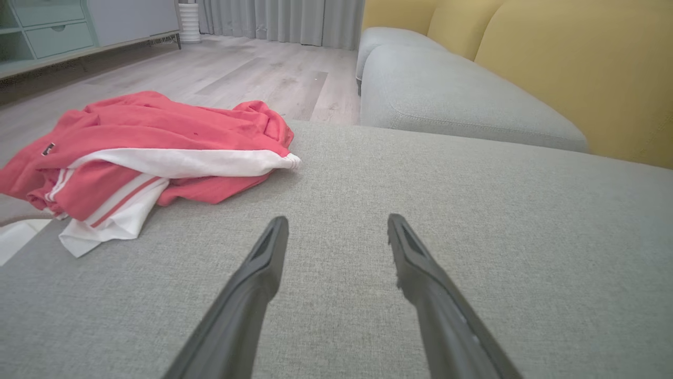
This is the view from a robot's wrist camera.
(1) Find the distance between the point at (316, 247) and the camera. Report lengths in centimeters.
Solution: about 21.4cm
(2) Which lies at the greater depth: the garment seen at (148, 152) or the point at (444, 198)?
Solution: the point at (444, 198)
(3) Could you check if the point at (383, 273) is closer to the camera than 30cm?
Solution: yep
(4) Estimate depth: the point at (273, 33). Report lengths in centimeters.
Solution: about 340.5cm
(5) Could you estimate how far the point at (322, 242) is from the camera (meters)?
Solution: about 0.218m
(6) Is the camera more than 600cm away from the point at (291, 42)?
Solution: nope
